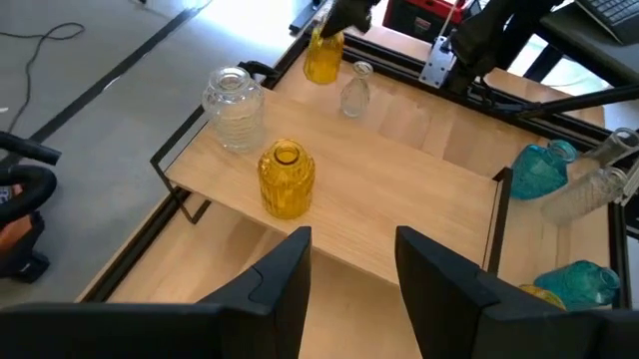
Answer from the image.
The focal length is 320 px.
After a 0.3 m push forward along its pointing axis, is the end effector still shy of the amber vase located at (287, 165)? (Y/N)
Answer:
N
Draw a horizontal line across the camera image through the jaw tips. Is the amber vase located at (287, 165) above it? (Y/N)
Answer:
Y
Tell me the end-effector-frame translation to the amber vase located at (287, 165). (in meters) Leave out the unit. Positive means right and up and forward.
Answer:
-0.046, -0.038, 0.213
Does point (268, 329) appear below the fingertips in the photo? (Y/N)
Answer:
Y
